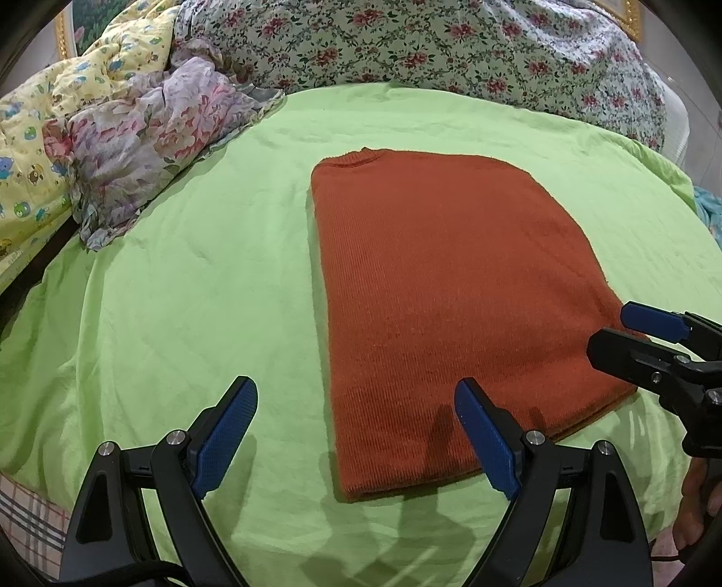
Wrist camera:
Which object lies further away from the lens, the surface at [483, 243] or the surface at [234, 121]?
=> The surface at [234, 121]
Which object lies further away from the lens, the surface at [159, 304] or the surface at [257, 492]?
=> The surface at [159, 304]
Which object lies further away from the lens, the surface at [443, 184] or the surface at [345, 451]?
=> The surface at [443, 184]
For this image, determine the depth of the surface at [307, 64].
=> About 40.1 cm
